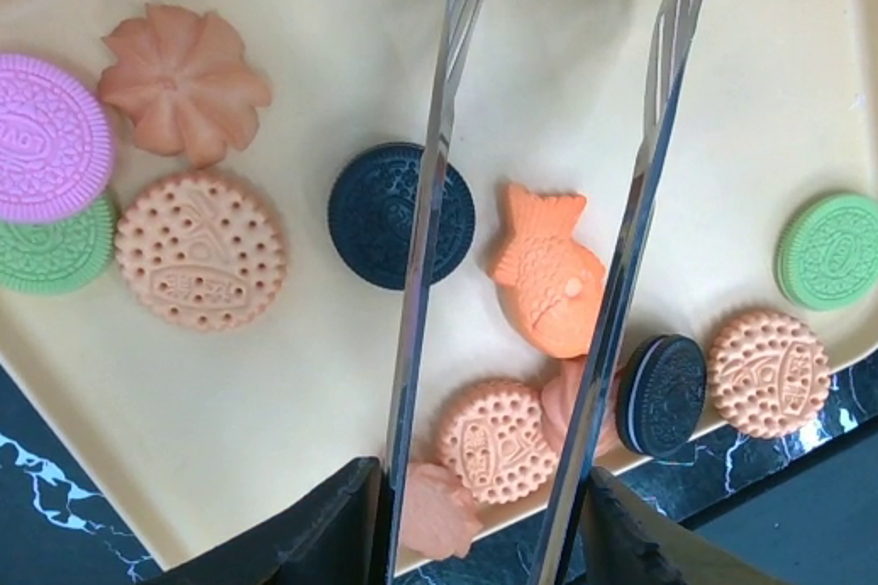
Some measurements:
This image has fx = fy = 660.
Query: If someone slid the pink cookie @ column 29, row 144 over to the tray @ column 202, row 433, would it travel up or down in the frame?
Result: down
Query: Tell me: right or left, which direction moves the gripper toward the orange fish?
Result: right
Query: OK, so which way does the pink cookie @ column 29, row 144 need to be slid to line up with the gripper, left or right in this view?
Result: right
Query: When the pink cookie @ column 29, row 144 is moved to the tray @ column 202, row 433, does it go right or left in the photo?
Result: right
